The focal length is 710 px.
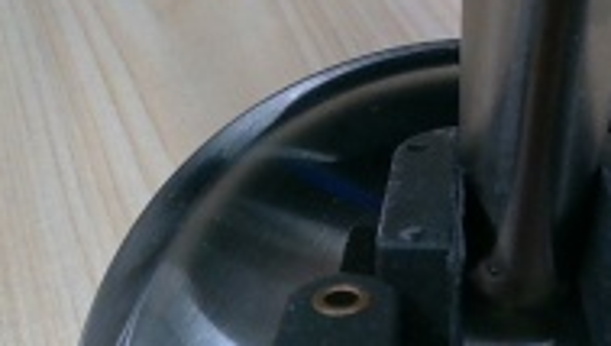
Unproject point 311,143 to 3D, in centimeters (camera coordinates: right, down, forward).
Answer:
(0.2, -0.6, 13.9)

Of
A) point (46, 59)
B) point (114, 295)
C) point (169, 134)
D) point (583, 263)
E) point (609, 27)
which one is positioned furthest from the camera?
point (46, 59)

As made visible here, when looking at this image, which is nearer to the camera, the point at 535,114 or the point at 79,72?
the point at 535,114

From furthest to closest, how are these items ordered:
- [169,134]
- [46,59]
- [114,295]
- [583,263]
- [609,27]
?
[46,59] > [169,134] > [114,295] > [583,263] > [609,27]

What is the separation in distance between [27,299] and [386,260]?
0.092m

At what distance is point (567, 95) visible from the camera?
0.067m

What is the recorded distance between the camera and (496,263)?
8.8 centimetres

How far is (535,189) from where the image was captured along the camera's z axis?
0.252ft

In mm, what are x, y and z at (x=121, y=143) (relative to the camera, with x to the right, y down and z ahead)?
(-39, -7, 164)

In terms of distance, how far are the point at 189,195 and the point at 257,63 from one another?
48 mm

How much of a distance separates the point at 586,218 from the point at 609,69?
0.080ft

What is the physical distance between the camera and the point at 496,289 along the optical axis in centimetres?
9.0

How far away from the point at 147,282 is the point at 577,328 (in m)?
0.069

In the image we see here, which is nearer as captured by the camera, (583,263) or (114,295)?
(583,263)

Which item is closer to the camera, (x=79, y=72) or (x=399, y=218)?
(x=399, y=218)

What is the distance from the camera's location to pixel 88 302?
5.52 inches

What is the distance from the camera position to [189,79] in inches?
6.90

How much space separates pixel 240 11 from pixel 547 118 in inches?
5.19

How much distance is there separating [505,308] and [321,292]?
0.104 feet

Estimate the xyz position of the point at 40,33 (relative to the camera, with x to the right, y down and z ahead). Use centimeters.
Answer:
(-6.5, -3.5, 19.3)

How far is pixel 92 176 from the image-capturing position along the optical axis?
0.160m

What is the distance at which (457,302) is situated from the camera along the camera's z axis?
74 millimetres

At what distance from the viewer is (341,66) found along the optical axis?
0.166m
